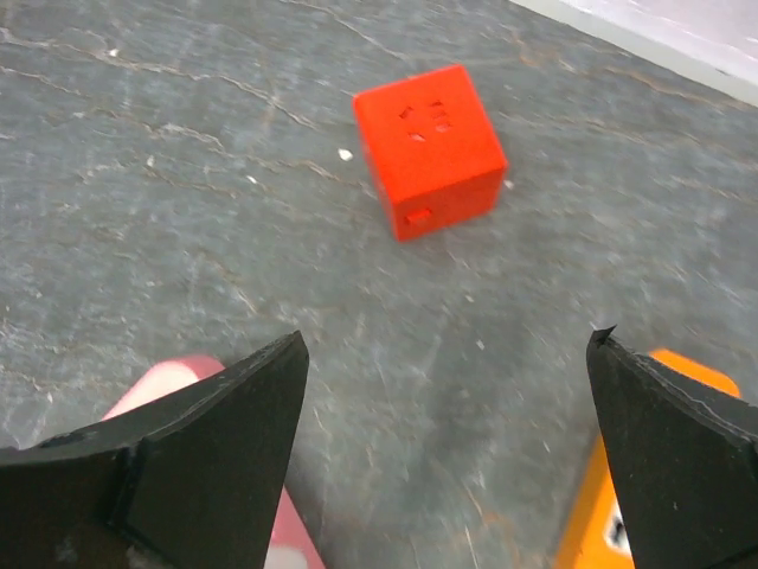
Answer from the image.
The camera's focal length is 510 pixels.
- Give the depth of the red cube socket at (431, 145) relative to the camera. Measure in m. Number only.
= 0.241
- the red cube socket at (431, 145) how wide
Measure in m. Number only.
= 0.061
